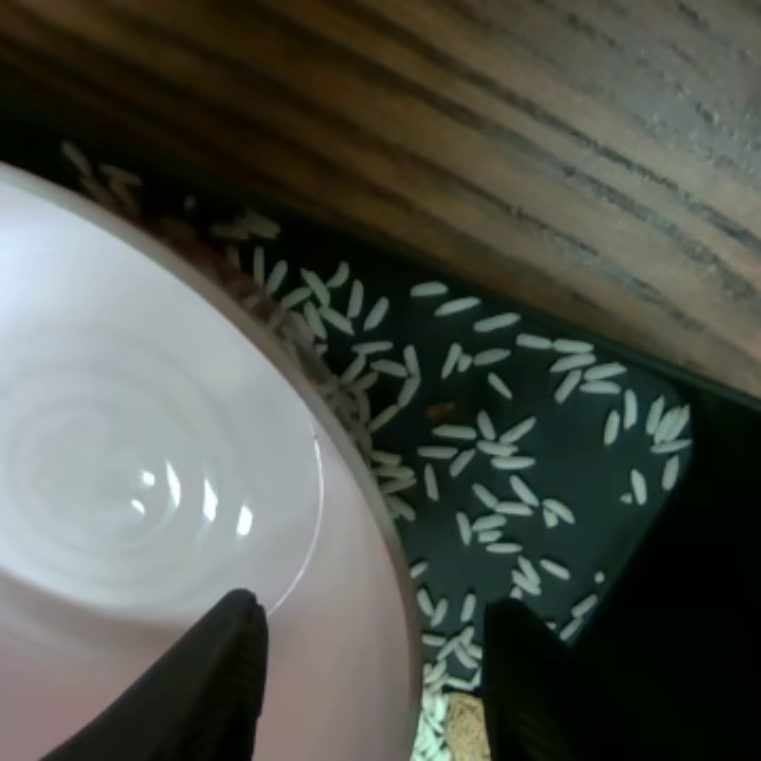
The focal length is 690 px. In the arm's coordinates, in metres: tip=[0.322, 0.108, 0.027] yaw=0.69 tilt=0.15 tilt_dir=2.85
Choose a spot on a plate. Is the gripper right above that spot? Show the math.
Plate: at (20, 451)
Going straight down, the gripper lands at: (386, 512)
Gap right in the image ≈ -0.068 m
Gap up in the image ≈ 0.009 m
Image right, in the arm's axes = (cos(yaw), sin(yaw)) = (cos(0.69), sin(0.69)) = (0.771, 0.637)
Image up, in the arm's axes = (-sin(yaw), cos(yaw)) = (-0.637, 0.771)
Move = gap right · image right + gap up · image up = -0.068 · (0.771, 0.637) + 0.009 · (-0.637, 0.771) = (-0.058, -0.036) m
New position = tip + move = (0.322, 0.108) + (-0.058, -0.036) = (0.264, 0.072) m
Distance to move = √((-0.058)² + (-0.036)²) = 0.068 m
Lined up (within 0.02 m)? 0.068 ≥ 0.02, so no
